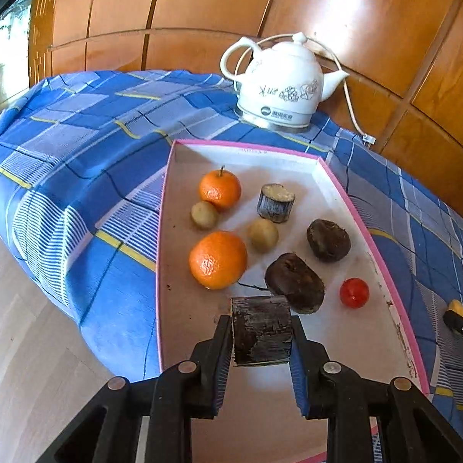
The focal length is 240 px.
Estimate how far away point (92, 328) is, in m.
0.15
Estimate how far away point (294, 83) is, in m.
0.31
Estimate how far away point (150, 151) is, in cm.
23.5
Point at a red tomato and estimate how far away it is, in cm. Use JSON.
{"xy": [354, 292], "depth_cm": 18.0}
